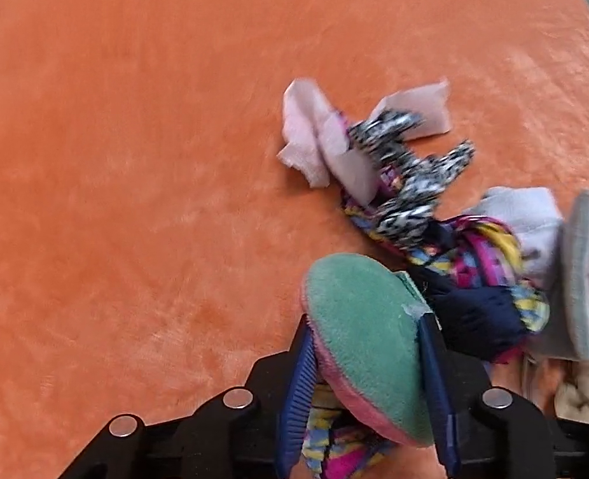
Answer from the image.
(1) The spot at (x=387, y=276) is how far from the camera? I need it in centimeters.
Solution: Roughly 12.5 centimeters from the viewpoint.
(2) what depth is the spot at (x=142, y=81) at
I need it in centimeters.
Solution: Looks like 20.7 centimeters.
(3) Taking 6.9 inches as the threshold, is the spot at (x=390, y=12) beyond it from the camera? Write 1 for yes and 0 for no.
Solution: 1
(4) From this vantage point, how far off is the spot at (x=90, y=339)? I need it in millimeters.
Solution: 149 millimeters, roughly.
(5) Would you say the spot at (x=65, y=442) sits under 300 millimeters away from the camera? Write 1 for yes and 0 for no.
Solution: 1
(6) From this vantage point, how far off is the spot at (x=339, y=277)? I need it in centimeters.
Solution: That's 11.8 centimeters.
